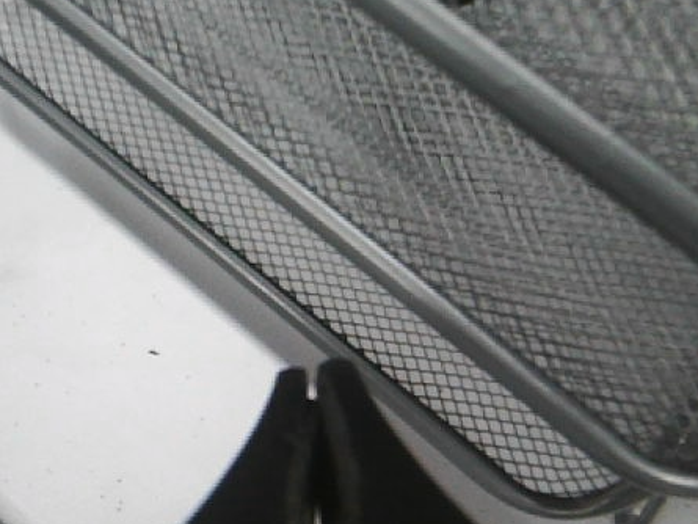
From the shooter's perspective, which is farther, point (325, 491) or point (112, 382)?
point (112, 382)

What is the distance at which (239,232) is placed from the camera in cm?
21.9

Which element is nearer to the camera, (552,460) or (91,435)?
(552,460)

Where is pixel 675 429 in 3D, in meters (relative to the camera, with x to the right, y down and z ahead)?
(0.064, 0.033, 0.160)

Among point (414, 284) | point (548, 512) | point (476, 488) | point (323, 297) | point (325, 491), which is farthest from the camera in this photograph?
point (476, 488)

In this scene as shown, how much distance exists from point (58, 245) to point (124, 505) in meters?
0.08

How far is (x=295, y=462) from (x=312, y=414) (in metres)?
0.01

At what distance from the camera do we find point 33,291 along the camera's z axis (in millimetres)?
239

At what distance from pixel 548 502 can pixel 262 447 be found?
0.418 ft

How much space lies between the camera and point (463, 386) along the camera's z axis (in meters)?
0.21

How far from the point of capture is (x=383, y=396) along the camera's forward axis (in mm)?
203

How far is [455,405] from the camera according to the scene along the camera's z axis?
0.21 meters

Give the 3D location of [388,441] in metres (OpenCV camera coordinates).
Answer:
(0.004, 0.020, 0.090)

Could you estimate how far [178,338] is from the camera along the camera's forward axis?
0.789 ft

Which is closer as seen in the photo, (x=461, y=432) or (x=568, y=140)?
(x=568, y=140)

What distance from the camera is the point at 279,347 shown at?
0.24m

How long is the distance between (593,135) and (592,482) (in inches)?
4.85

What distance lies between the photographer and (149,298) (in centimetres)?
24.3

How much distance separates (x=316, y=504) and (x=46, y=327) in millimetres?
174

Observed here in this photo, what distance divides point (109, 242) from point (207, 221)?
0.05 m

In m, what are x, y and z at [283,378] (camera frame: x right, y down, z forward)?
(-0.009, 0.016, 0.109)

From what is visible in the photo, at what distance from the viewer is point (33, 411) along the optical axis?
22.9 cm

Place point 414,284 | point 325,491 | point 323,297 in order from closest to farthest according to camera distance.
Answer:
point 325,491 → point 414,284 → point 323,297
